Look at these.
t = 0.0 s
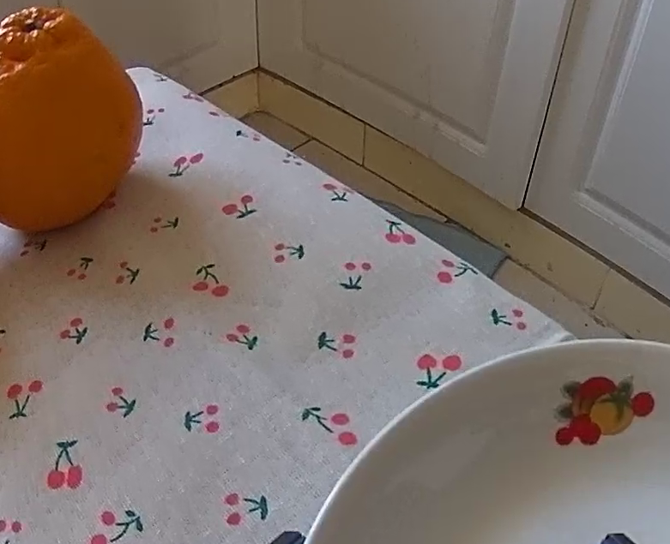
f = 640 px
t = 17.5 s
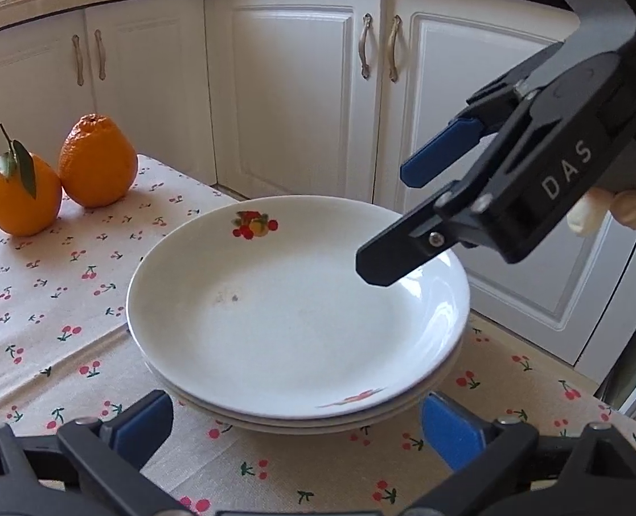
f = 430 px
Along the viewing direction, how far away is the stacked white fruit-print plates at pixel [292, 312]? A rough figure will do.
10 inches.

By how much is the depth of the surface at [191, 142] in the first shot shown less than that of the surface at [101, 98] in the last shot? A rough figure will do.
28 inches.

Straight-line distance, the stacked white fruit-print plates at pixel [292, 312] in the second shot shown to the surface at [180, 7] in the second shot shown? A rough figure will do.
46 inches.

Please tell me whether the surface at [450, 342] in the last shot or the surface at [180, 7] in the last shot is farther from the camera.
The surface at [180, 7] in the last shot.

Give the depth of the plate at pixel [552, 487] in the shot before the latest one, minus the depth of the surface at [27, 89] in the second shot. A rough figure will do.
-26 inches.

